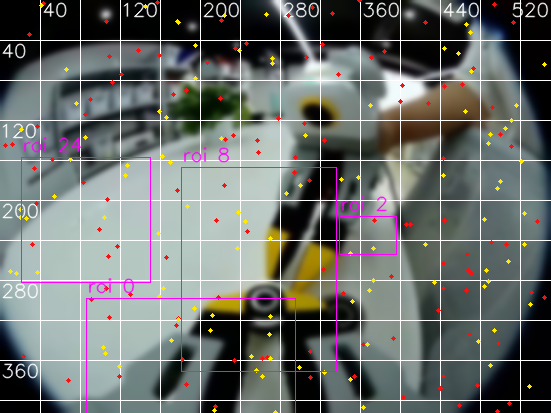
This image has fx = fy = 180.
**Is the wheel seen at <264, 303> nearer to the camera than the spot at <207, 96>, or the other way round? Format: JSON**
{"result": "wheel seen at <264, 303>"}

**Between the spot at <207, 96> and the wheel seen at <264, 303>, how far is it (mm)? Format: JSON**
{"result_mm": 795}

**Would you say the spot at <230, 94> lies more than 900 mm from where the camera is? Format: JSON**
{"result": false}

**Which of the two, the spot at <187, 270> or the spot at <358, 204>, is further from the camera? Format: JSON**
{"result": "spot at <187, 270>"}

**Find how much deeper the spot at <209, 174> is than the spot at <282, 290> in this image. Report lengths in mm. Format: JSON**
{"result_mm": 292}

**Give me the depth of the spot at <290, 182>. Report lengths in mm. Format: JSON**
{"result_mm": 162}

